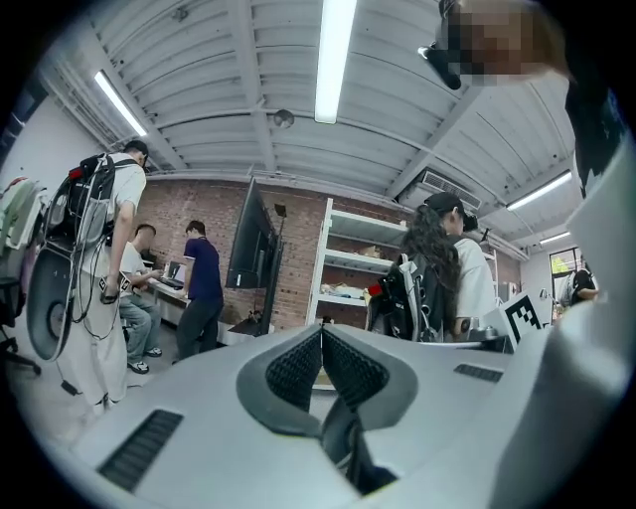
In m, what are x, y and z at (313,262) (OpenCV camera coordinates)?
(-0.071, 0.143, 2.019)

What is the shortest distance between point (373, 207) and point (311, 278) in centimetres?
150.1

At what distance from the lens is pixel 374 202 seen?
2281 mm

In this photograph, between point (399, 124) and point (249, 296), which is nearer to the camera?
point (399, 124)

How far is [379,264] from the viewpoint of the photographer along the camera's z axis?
149.8 centimetres

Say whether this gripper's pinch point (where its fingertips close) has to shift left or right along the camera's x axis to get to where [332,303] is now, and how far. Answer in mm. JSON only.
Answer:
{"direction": "right", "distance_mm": 171}

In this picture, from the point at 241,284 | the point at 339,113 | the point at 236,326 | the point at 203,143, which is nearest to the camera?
the point at 241,284

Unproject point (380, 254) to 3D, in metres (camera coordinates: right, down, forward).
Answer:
(0.695, 0.017, 1.626)

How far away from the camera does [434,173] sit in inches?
62.37

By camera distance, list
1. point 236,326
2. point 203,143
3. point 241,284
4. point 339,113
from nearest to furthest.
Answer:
1. point 241,284
2. point 236,326
3. point 339,113
4. point 203,143

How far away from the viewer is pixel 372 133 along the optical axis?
146.9 centimetres

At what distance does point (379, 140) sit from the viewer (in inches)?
60.59

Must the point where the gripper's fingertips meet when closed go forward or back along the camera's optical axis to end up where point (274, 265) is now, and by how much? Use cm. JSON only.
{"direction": "forward", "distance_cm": 116.7}

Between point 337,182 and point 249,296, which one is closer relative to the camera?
point 249,296

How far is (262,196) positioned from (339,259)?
5.100 ft

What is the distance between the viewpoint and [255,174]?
6.940ft

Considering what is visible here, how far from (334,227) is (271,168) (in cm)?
141.7

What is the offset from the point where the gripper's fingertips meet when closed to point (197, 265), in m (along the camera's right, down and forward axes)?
(-1.101, 0.068, 1.020)

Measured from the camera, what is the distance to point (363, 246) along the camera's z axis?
2115 millimetres

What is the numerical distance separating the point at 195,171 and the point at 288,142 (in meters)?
1.844

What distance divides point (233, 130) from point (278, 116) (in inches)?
43.25

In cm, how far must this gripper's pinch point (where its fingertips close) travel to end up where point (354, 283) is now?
197.7

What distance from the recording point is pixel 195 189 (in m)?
2.103

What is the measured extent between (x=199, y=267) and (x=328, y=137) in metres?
2.079

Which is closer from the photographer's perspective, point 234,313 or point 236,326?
point 236,326

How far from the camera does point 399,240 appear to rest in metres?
1.874

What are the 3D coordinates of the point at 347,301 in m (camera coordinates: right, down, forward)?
(0.257, 0.445, 1.299)
